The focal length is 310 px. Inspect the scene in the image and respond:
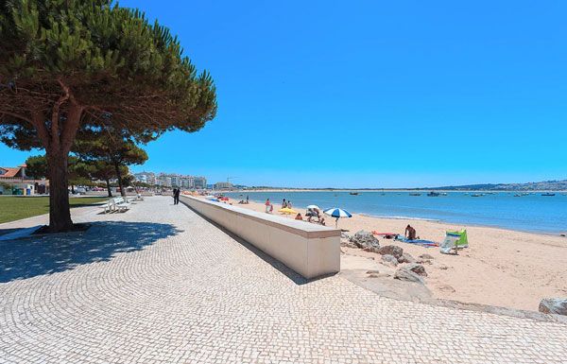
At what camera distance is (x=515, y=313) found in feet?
12.4

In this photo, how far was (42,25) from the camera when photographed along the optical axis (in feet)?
21.8

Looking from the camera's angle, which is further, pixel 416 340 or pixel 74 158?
pixel 74 158

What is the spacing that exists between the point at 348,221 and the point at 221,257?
18.6 m

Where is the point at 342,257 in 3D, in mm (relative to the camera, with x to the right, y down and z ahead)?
(1339, 1714, 6977)

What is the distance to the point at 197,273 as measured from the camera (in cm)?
568

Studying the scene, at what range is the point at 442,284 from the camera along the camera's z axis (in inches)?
276

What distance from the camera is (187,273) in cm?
568

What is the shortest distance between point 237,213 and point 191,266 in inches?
144

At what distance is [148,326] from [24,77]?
6005mm

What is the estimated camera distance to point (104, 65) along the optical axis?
6.36m

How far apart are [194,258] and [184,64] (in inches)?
219

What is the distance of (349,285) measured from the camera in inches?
196

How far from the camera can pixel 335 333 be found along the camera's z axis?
3.33 metres

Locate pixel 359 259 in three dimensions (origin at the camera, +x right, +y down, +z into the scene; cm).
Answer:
(169, 172, 685)

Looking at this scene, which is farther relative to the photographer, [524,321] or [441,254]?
[441,254]

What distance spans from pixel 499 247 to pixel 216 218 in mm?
13232

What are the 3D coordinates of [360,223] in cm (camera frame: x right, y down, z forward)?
(581, 314, 2320)

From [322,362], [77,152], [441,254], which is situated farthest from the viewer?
[77,152]

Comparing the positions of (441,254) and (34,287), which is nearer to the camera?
(34,287)

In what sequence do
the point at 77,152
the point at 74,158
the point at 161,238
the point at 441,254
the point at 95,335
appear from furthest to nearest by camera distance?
the point at 74,158, the point at 77,152, the point at 441,254, the point at 161,238, the point at 95,335

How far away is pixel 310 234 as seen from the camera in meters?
5.25

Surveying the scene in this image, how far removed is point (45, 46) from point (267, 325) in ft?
21.6
